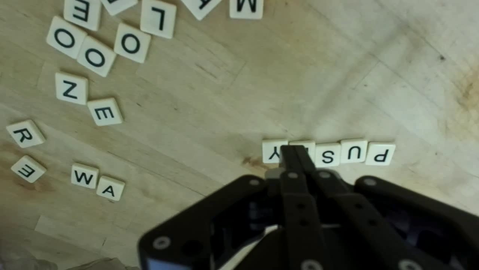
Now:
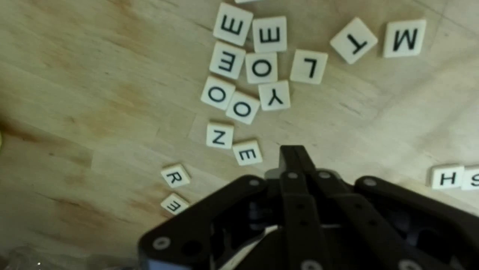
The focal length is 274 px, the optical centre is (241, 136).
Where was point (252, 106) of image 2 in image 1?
[106, 56]
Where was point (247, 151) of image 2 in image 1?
[103, 109]
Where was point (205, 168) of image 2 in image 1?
[61, 128]
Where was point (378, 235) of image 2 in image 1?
on the gripper
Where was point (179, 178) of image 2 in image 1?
[29, 137]
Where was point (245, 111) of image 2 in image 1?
[99, 60]
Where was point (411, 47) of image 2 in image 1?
[253, 9]
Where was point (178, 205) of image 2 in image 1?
[32, 170]
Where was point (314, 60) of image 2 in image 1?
[162, 11]
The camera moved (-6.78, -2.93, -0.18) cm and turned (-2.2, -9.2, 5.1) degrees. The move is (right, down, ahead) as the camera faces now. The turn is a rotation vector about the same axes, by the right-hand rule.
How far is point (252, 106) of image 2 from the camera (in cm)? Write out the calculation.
Same point in image 1: (106, 56)
Lens distortion: small
With the camera's turn undone = (106, 56) rotated by (2.2, 9.2, -5.1) degrees = (149, 60)
Shift in x = 149 - 252 = -103 px
Pixels from centre = 149 - 241 = -92 px
Depth = (focal length * move right - pixels from centre * move ahead) / shift = (274 * (-6.78) - (-92) * (-0.18)) / (-103) = (-1857.72 - 16.56) / (-103) = -1874.28 / (-103) = 18.2 cm
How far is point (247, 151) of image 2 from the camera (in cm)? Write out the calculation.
Same point in image 1: (103, 109)
Lens distortion: small
With the camera's turn undone = (103, 109) rotated by (2.2, 9.2, -5.1) degrees = (152, 110)
Shift in x = 152 - 247 = -95 px
Pixels from centre = 152 - 241 = -89 px
Depth = (focal length * move right - pixels from centre * move ahead) / shift = (274 * (-6.78) - (-89) * (-0.18)) / (-95) = (-1857.72 - 16.02) / (-95) = -1873.74 / (-95) = 19.7 cm
